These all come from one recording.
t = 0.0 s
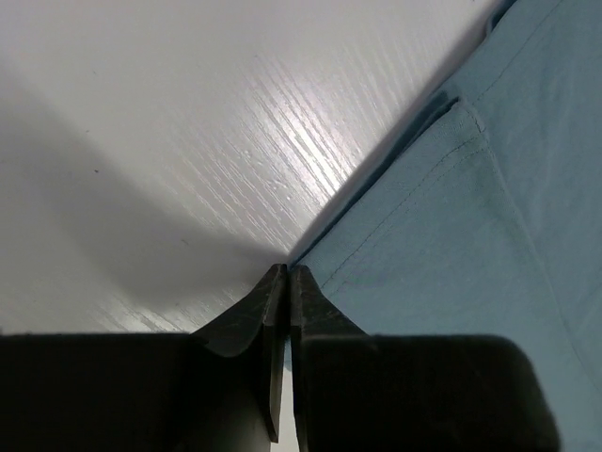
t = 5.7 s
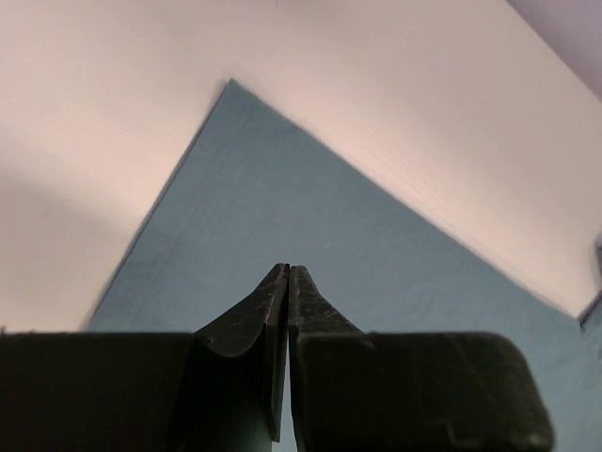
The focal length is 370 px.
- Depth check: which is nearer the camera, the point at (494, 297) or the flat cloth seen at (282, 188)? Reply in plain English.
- The flat cloth seen at (282, 188) is closer to the camera.
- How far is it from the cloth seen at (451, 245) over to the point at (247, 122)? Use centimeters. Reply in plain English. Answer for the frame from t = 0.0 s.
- About 11.2 centimetres apart.
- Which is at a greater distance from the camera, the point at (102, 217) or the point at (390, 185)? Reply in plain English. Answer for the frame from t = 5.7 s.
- The point at (390, 185), it's more distant.
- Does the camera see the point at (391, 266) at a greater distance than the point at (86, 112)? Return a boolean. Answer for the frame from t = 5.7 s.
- True
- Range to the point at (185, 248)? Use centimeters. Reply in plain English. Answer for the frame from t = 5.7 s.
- Somewhere near 25.7 centimetres.
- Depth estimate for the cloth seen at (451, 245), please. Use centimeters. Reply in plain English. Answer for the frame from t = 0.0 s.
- About 17.5 centimetres.
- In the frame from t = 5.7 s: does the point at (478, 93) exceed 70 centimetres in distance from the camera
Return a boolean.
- False
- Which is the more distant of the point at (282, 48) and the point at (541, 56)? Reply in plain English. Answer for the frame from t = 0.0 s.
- The more distant is the point at (541, 56).
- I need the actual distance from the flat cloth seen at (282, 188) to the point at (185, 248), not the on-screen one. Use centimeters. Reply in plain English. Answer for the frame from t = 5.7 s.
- The distance is about 8.1 centimetres.
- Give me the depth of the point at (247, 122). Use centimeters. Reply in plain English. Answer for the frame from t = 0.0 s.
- Its depth is about 12.3 centimetres.
